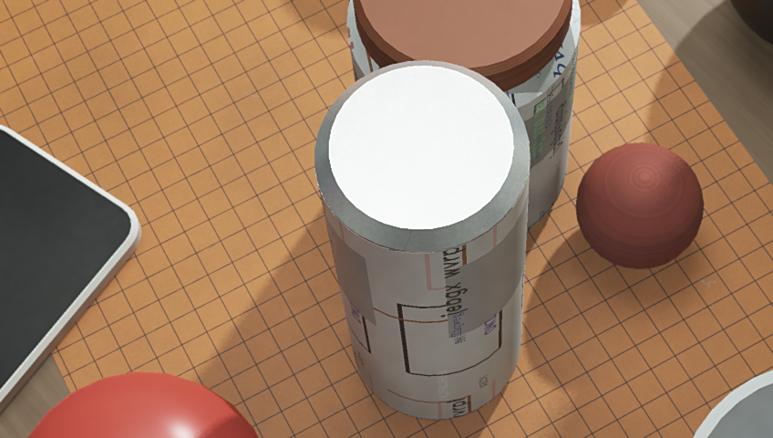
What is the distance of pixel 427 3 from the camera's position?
17.23 inches

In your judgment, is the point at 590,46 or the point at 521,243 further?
the point at 590,46

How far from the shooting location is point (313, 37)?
56.7 centimetres

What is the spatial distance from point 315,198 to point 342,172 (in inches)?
5.83

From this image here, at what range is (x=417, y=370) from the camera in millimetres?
461

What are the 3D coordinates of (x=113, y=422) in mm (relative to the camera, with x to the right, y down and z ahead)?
(-74, 55, 438)

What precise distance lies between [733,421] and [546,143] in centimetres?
10.7

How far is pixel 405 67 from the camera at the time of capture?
404 millimetres

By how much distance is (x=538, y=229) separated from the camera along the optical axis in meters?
0.530

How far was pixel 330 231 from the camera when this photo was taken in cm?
41.2

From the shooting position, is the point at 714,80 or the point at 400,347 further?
the point at 714,80

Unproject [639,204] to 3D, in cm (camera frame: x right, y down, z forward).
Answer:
(7.6, -0.4, 49.0)

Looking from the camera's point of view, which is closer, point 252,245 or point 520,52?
point 520,52

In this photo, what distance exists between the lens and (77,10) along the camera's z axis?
57.7 centimetres

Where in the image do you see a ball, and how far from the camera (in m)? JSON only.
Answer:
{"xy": [639, 205], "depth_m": 0.490}

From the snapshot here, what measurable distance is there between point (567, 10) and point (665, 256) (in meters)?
0.100

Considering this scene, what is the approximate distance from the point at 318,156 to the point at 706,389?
171 millimetres

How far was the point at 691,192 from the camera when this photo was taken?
19.53 inches
